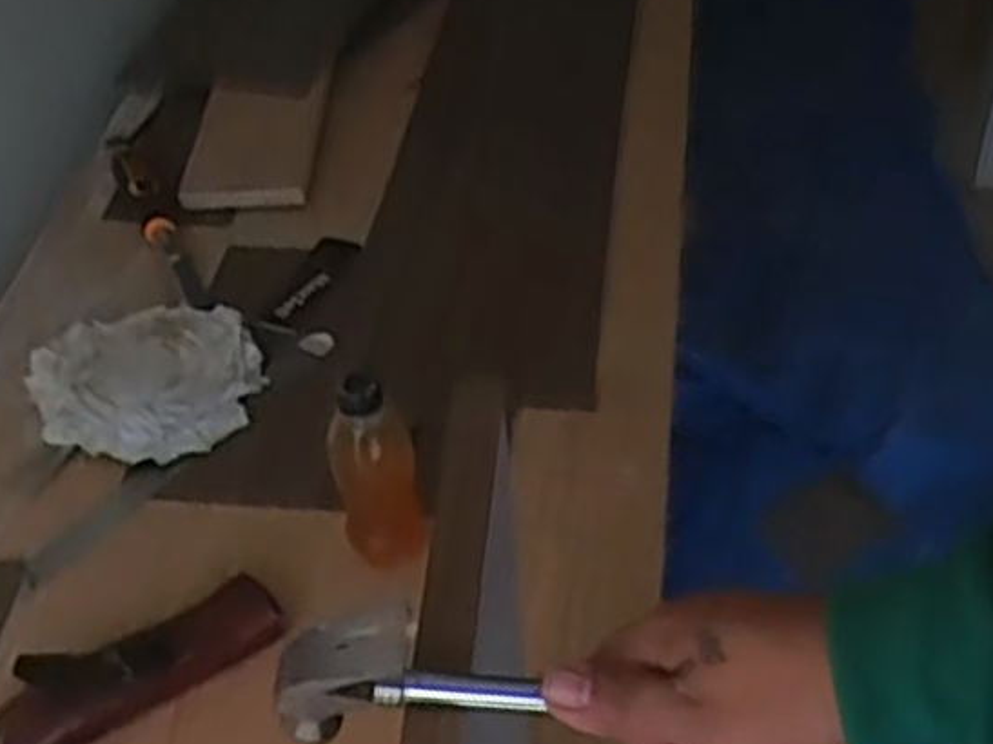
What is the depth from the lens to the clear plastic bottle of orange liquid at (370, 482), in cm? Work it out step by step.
Edges: (351, 372), (401, 566)
True size across the line of sight ≈ 14.0 cm
Size in the image = √((401 - 351)² + (566 - 372)²) = 200 px
Focal length ≈ 1250 px
Depth = focal length · true size / size in the image = 1250 · 14.0 / 200 = 87.5 cm
